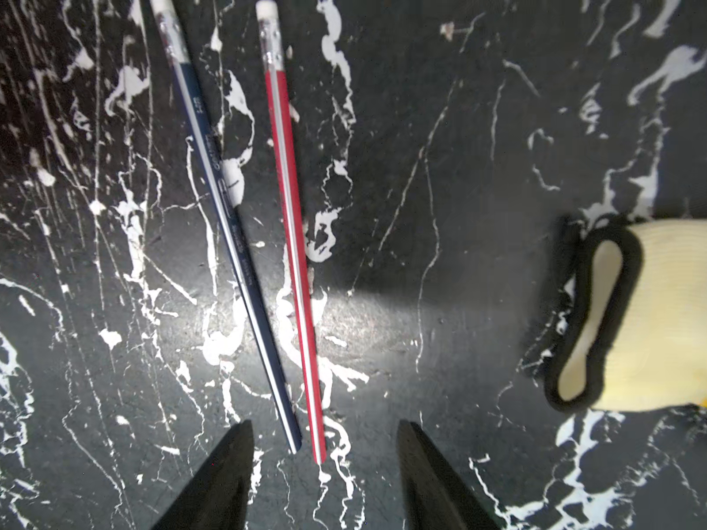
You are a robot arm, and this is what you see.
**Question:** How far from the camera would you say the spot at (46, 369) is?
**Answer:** Roughly 14.4 centimetres

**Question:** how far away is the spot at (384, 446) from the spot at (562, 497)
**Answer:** Roughly 10.0 centimetres

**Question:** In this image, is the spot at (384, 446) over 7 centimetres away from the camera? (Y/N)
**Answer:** Y

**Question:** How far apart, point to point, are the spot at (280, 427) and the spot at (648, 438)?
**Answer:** Roughly 18.2 centimetres

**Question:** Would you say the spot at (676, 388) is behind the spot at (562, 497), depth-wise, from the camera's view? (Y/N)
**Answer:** N

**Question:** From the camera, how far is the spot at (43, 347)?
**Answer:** Roughly 14.0 centimetres

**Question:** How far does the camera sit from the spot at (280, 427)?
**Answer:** Roughly 15.6 centimetres

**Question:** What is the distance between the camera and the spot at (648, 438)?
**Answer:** Roughly 15.7 centimetres

